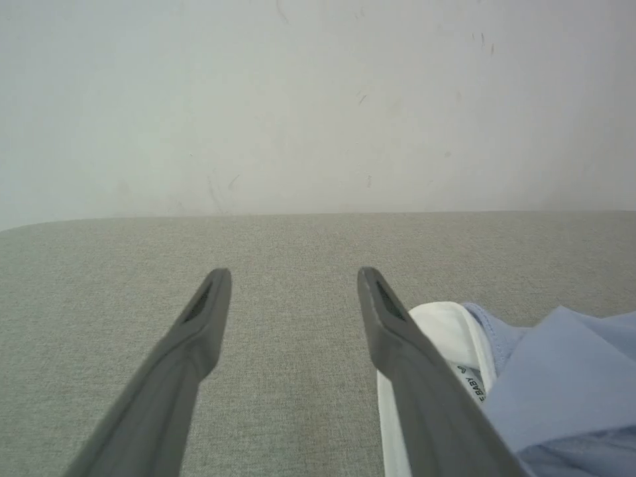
Estimate depth: the spot at pixel (241, 313).
A) 18.3 inches
B) 5.6 inches
C) 3.1 inches
D) 10.1 inches
=> D
Is the spot at pixel (563, 207) farther from the camera than the spot at pixel (288, 221), or is it the other way around?
A) the spot at pixel (563, 207)
B) the spot at pixel (288, 221)
=> A
Give the depth of the spot at pixel (375, 413) relative to the camera.
A) 21.5 inches
B) 7.6 inches
C) 36.1 inches
D) 12.8 inches
=> B
How far off is the spot at pixel (249, 198) from whoever took this picture?
A) 8.4 inches
B) 22.6 inches
C) 37.1 inches
D) 13.7 inches
=> B
Tell me the distance from the camera to the spot at pixel (177, 211).
A) 35.7 inches
B) 14.5 inches
C) 22.7 inches
=> C
